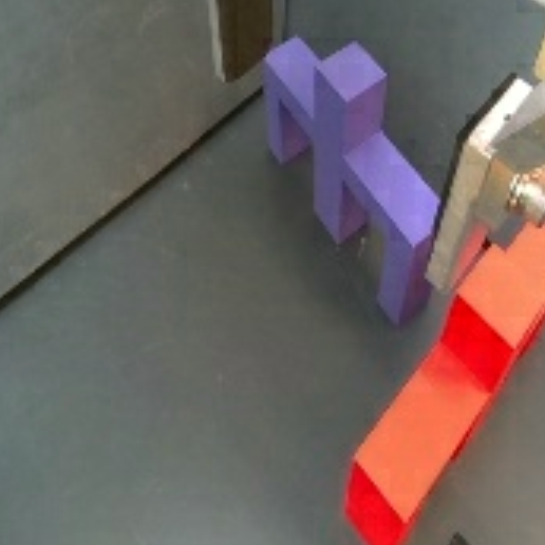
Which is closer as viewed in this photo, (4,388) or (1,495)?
(1,495)

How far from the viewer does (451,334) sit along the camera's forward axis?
0.23 metres

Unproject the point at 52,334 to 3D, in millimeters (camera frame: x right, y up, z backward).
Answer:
(-143, -30, -334)

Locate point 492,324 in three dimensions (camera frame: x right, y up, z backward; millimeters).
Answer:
(94, -17, -206)

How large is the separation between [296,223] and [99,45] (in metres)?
0.17

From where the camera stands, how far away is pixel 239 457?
0.29 meters

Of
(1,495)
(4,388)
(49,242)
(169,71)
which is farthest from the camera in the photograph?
(169,71)

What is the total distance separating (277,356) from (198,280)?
71 mm

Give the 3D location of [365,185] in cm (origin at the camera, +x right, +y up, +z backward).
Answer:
(5.5, 3.9, -28.8)

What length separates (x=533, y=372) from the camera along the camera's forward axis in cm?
30.3

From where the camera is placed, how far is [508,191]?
106mm

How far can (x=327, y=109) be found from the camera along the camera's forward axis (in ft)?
0.96

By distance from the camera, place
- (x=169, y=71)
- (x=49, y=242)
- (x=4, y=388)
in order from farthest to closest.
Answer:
1. (x=169, y=71)
2. (x=49, y=242)
3. (x=4, y=388)

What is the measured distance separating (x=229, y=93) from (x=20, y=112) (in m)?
0.15

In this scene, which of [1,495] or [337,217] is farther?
[337,217]

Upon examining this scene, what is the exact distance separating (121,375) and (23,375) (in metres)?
0.06

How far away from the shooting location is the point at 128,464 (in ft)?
0.96

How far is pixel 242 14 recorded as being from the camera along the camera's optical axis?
0.13m

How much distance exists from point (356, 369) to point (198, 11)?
242 mm

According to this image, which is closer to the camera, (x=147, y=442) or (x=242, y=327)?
(x=147, y=442)

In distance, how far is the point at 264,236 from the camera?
36.1 centimetres

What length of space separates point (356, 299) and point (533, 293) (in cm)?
13.5

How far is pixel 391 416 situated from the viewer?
0.23m
